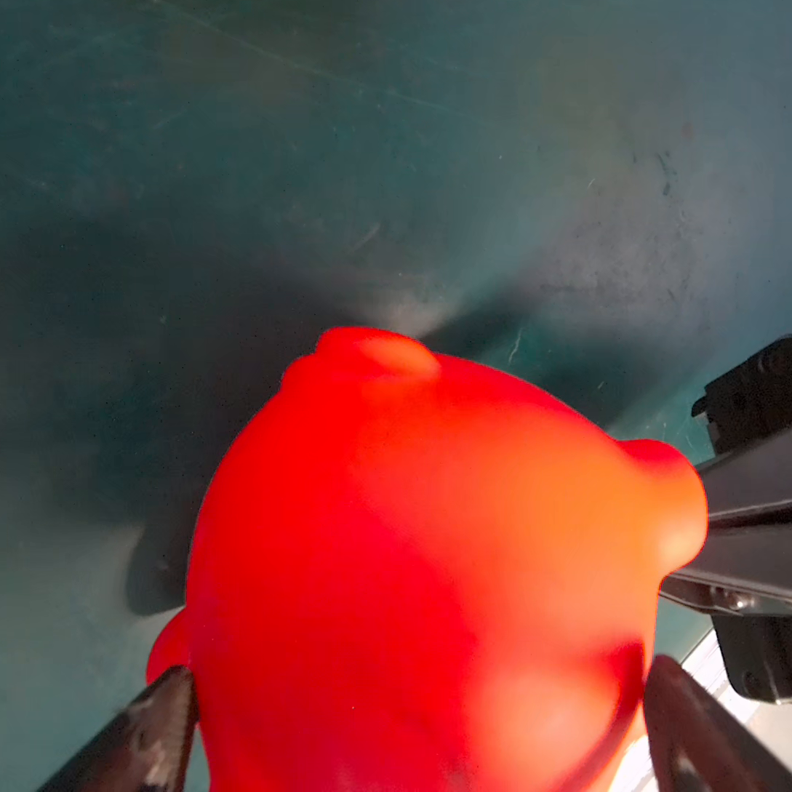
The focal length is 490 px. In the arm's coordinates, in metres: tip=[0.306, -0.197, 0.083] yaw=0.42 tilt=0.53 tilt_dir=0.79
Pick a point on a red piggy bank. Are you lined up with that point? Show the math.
Red piggy bank: pixel (437, 542)
Going straight down, the gripper lands at: (418, 648)
Offset right in the image ~ 0.000 m
Offset up in the image ~ 0.026 m
Image right, in the arm's axes = (cos(yaw), sin(yaw)) = (cos(0.42), sin(0.42)) = (0.913, 0.408)
Image up, in the arm's axes = (-sin(yaw), cos(yaw)) = (-0.408, 0.913)
Move = offset right * image right + offset up * image up = 0.000 * (0.913, 0.408) + 0.026 * (-0.408, 0.913) = (-0.011, 0.024) m
Target = tip + move = (0.306, -0.197) + (-0.011, 0.024) = (0.295, -0.173) m
Length of the move = sqrt((-0.011)**2 + 0.024**2) = 0.026 m
Lined up (within 0.02 m)? 0.026 >= 0.02, so no
